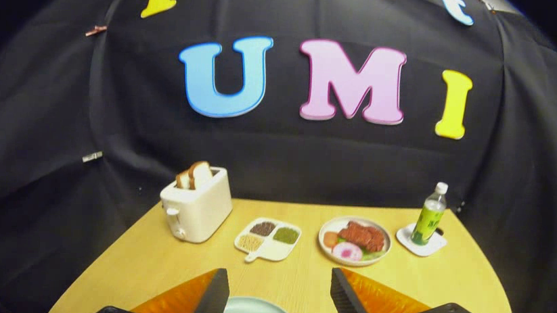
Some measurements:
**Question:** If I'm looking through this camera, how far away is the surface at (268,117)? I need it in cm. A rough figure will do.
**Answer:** 71

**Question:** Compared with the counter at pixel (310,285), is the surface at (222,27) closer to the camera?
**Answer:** No

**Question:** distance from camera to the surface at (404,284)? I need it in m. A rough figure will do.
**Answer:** 0.36

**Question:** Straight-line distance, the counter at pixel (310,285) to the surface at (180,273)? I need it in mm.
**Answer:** 314

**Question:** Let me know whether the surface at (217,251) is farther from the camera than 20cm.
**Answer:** Yes

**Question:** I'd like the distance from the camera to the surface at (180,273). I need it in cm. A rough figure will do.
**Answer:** 43

